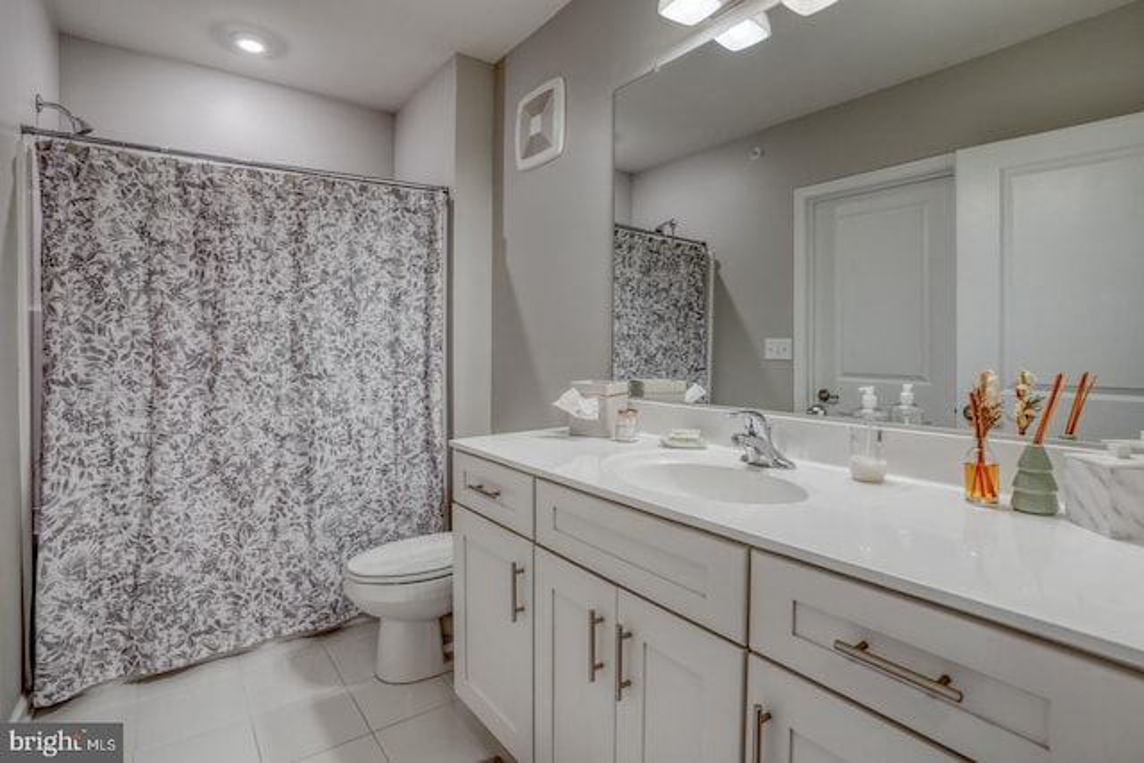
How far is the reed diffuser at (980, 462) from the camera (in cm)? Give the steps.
Edges: (984, 370), (983, 504)
True span ≈ 24.9 cm
Span in the image = √((984 − 983)² + (504 − 370)²) = 134 px
Focal length ≈ 570 px
Depth = focal length × true span ÷ span in the image = 570 × 24.9 ÷ 134 = 105.9 cm
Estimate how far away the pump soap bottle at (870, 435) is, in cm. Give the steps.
Edges: (868, 386), (868, 483)
True span ≈ 20.8 cm
Span in the image = 483 − 386 = 97 px
Depth = focal length × true span ÷ span in the image = 570 × 20.8 ÷ 97 = 122.2 cm
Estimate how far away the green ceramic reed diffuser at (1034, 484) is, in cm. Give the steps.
Edges: (1034, 444), (1034, 514)
True span ≈ 12.1 cm
Span in the image = 514 − 444 = 70 px
Depth = focal length × true span ÷ span in the image = 570 × 12.1 ÷ 70 = 98.5 cm
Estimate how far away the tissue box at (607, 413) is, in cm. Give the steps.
Edges: (570, 386), (629, 386)
True span ≈ 18.5 cm
Span in the image = 629 − 570 = 59 px
Depth = focal length × true span ÷ span in the image = 570 × 18.5 ÷ 59 = 178.7 cm
